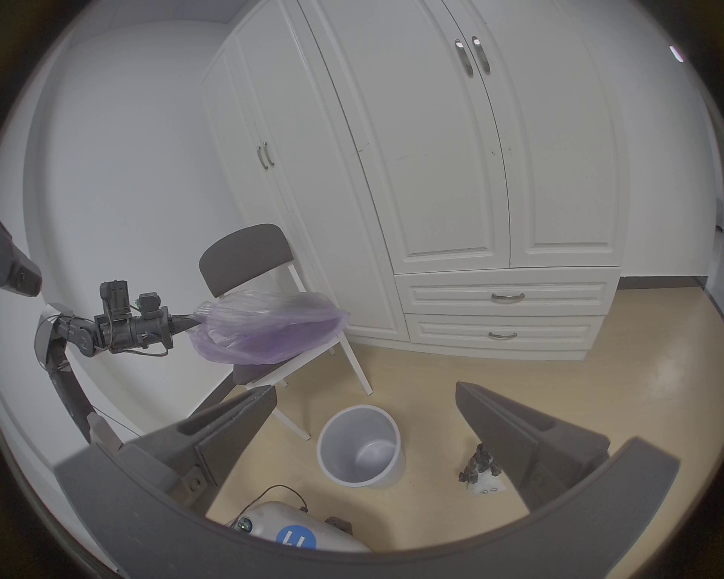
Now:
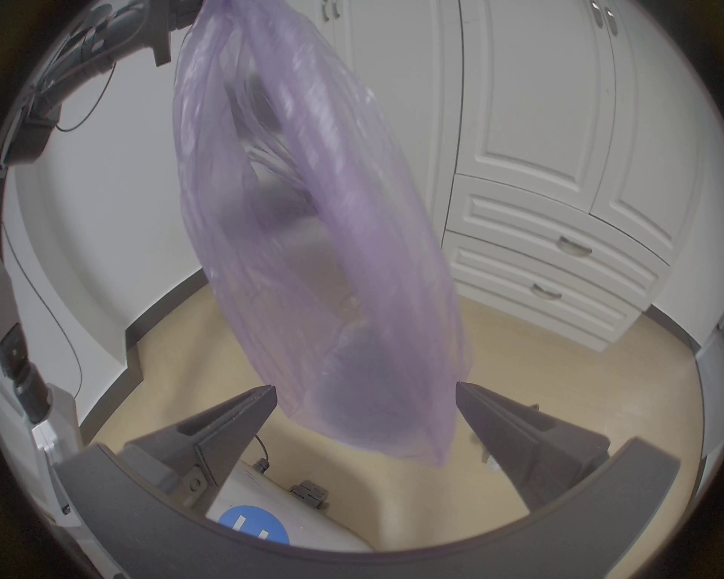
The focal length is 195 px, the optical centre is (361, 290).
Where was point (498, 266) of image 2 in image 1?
[454, 328]
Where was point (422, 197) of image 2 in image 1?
[379, 295]
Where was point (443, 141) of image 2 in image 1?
[377, 255]
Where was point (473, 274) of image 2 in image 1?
[438, 338]
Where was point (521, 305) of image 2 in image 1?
[488, 349]
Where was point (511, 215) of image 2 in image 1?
[445, 292]
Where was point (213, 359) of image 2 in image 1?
[255, 446]
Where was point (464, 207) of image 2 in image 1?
[409, 295]
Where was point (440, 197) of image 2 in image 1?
[391, 292]
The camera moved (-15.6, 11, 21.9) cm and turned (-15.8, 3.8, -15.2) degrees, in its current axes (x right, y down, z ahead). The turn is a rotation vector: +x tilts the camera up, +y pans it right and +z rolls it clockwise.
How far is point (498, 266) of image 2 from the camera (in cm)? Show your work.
In image 1: (454, 328)
Lens distortion: too large to triangulate
Estimated depth ≈ 56.7 cm
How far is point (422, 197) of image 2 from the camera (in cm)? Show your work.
In image 1: (379, 295)
Lens distortion: too large to triangulate
Estimated depth ≈ 58.4 cm
